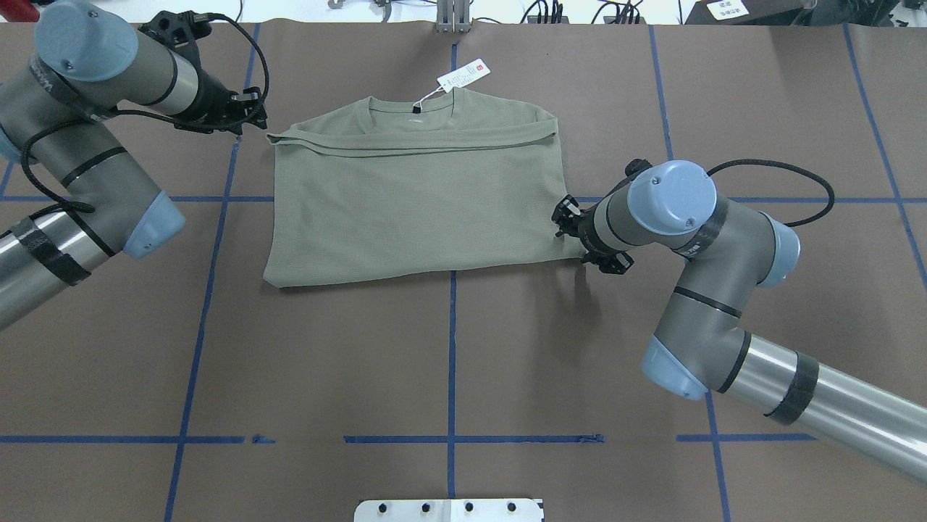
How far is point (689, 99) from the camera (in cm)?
98.0
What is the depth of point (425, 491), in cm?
73.3
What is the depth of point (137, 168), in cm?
57.6
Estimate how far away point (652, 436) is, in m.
0.763
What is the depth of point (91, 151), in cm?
54.1
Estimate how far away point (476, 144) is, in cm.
93.1
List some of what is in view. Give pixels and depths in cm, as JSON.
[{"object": "red object at corner", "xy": [14, 11], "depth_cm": 111.9}, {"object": "metal clamp bracket", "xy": [386, 5], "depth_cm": 119.2}, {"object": "aluminium frame post", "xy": [452, 16], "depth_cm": 99.1}]
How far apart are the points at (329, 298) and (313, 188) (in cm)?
20.0
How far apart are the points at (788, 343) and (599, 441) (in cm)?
35.3
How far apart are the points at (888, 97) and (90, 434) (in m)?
1.513
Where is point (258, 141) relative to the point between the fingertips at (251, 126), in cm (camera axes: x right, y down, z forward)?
-3.9, -0.4, 12.0
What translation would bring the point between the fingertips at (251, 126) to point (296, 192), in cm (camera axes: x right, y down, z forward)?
4.8, 9.6, 7.2
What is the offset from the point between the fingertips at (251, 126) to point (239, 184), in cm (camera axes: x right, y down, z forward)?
-5.8, 8.0, 8.5
